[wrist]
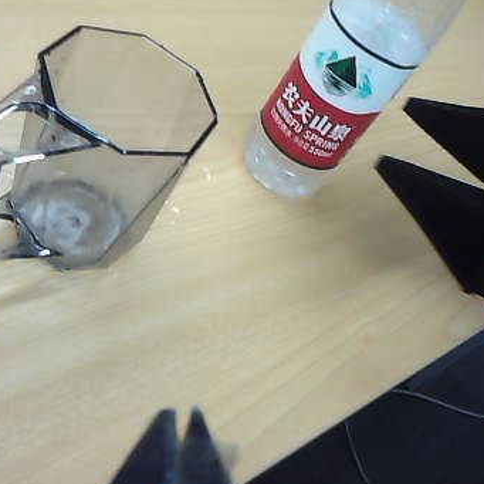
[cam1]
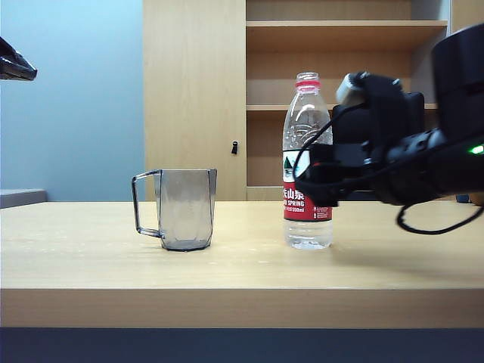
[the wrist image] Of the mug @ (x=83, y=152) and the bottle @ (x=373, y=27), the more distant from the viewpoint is the bottle.
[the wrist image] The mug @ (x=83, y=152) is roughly 9 cm across.
